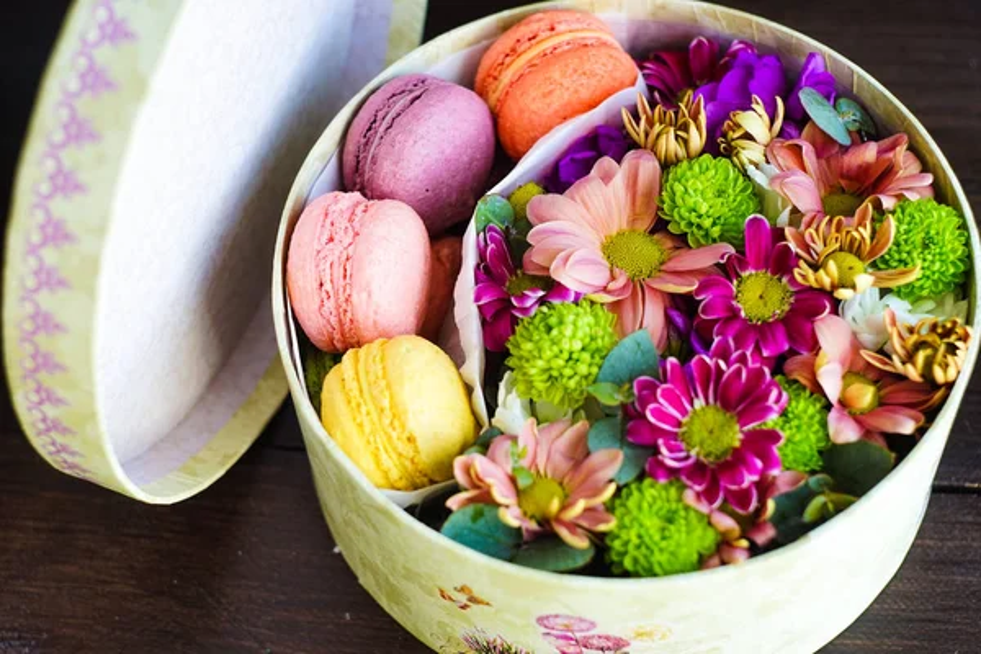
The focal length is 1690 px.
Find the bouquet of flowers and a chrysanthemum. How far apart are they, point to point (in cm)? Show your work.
Bouquet of flowers: pixel (707, 322), depth ~ 47.0 cm
Chrysanthemum: pixel (617, 244), depth ~ 49.3 cm
Offset across the image ~ 3.3 cm
Depth offset = 49.3 - 47.0 = 2.3 cm
Distance = sqrt(offset across the image**2 + depth offset**2) = sqrt(3.3**2 + 2.3**2) = 4.0 cm
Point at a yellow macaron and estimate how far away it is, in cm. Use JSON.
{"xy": [399, 412], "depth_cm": 46.6}
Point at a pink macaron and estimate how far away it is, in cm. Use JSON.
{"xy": [358, 270], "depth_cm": 48.6}
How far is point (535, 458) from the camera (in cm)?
45.3
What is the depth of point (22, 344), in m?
0.42
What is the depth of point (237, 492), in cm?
55.2
